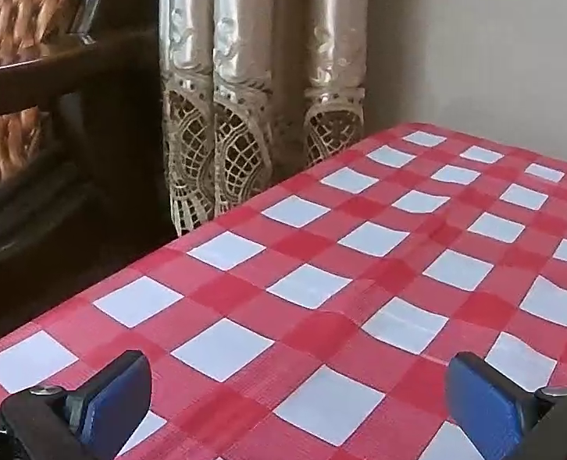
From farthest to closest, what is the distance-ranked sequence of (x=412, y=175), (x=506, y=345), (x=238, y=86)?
(x=238, y=86), (x=412, y=175), (x=506, y=345)

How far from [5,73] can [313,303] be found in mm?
377

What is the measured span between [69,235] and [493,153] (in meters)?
0.457

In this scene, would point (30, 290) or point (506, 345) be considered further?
point (30, 290)

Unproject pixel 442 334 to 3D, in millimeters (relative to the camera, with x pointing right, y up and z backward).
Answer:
(72, -48, -258)

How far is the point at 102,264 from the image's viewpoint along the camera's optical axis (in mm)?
671

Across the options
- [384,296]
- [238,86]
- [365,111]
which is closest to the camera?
[384,296]

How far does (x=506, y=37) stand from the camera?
51.2 centimetres

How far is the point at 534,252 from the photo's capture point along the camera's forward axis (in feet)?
1.065

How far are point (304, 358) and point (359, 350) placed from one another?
0.081 ft

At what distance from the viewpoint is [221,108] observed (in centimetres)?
53.5

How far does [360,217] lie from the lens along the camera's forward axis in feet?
1.187

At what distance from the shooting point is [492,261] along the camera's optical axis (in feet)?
1.037

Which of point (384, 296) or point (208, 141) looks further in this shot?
point (208, 141)

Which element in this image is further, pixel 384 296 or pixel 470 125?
pixel 470 125

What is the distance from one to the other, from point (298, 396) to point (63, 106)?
0.512 meters

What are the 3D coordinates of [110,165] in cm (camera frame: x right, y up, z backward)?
(-19.6, 7.2, -64.0)

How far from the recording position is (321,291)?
28.8cm

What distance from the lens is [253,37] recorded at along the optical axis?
51.2 cm

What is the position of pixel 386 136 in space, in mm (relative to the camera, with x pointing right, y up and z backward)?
(90, 81, -501)

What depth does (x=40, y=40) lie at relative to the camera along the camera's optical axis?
621mm

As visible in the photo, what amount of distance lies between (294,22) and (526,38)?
0.225 meters

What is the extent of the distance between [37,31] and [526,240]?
1.908 feet
